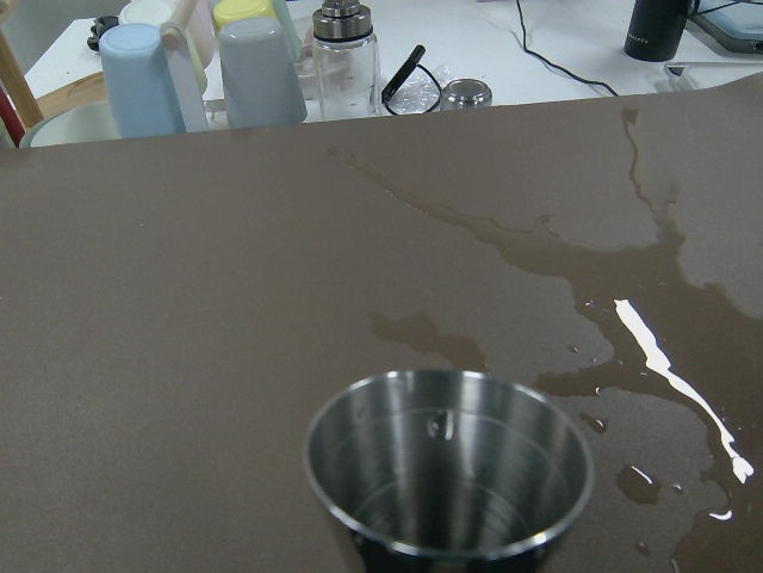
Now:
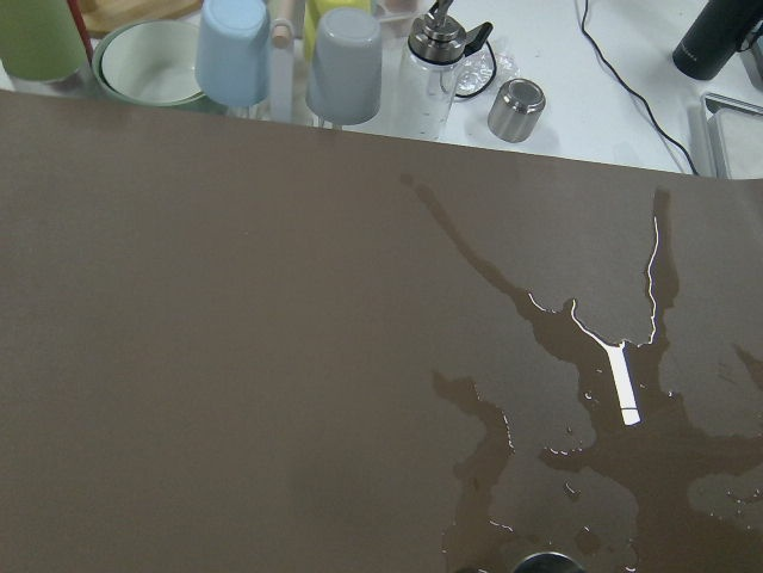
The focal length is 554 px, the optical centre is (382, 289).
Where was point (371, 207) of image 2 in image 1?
[290, 178]
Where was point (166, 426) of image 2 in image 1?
[16, 427]
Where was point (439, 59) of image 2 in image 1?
[347, 34]
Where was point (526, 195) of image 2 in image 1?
[470, 140]
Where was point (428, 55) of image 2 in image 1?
[336, 34]
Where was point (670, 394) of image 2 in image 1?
[703, 286]
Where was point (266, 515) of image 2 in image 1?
[139, 515]
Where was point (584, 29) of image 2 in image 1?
[527, 49]
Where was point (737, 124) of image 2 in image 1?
[710, 75]
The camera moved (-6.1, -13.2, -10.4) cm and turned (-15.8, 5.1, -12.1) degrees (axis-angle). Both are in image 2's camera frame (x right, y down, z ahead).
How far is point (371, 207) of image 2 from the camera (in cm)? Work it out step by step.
Same point in image 1: (290, 178)
Lens distortion: small
With the camera's turn undone = (290, 178) rotated by (15.8, -5.1, 12.1) degrees = (272, -23)
Shift in y = -23 − 207 = -230 px
Pixels from centre = -23 − 289 = -312 px
Depth = (focal length × move down − pixels from centre × move ahead) / shift = (554 × (-13.2) − (-312) × (-10.4)) / (-230) = (-7312.8 − 3244.8) / (-230) = -10557.6 / (-230) = 45.9 cm
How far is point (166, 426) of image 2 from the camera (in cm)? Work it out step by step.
Same point in image 1: (16, 427)
Lens distortion: small
With the camera's turn undone = (16, 427) rotated by (15.8, -5.1, 12.1) degrees = (-61, 187)
Shift in y = 187 − 426 = -239 px
Pixels from centre = 187 − 289 = -102 px
Depth = (focal length × move down − pixels from centre × move ahead) / shift = (554 × (-13.2) − (-102) × (-10.4)) / (-239) = (-7312.8 − 1060.8) / (-239) = -8373.6 / (-239) = 35.0 cm
